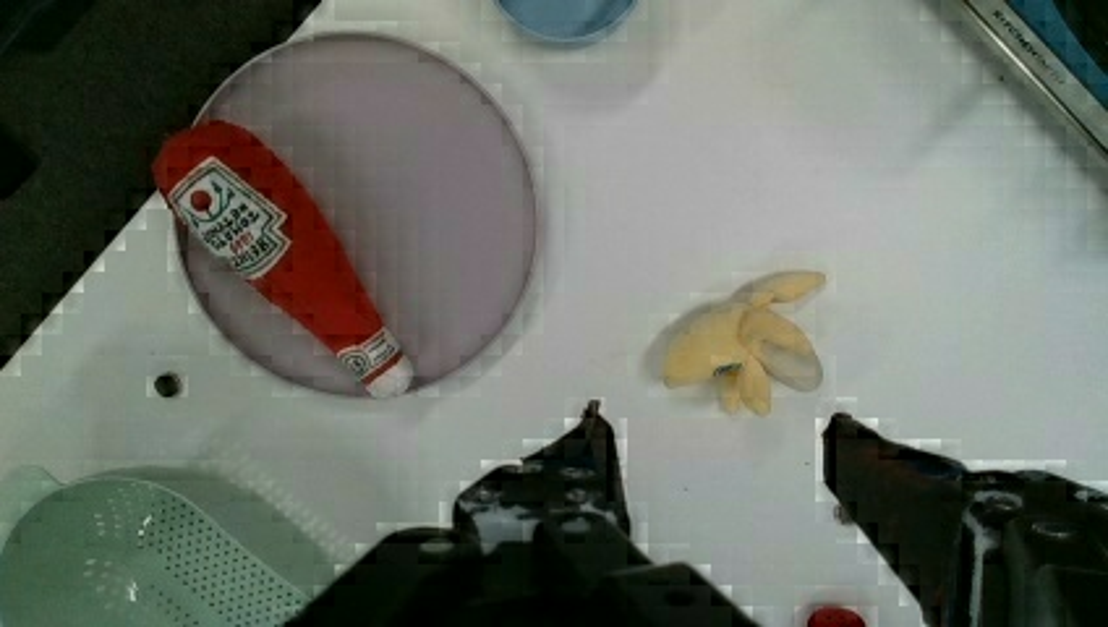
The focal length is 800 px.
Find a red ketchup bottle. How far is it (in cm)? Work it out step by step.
Pixel: (280, 257)
Opposite edges: (260, 291), (327, 225)
Size in the image = √((327 − 260)² + (291 − 225)²) = 94 px
Real size ≈ 5.6 cm
Distance from the camera = focal length × real size ÷ size in the image = 800 × 5.6 ÷ 94 = 47.7 cm
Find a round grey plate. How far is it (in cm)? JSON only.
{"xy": [432, 168], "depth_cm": 54.8}
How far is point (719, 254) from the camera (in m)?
0.552
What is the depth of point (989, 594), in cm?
12.0
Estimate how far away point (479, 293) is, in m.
0.547
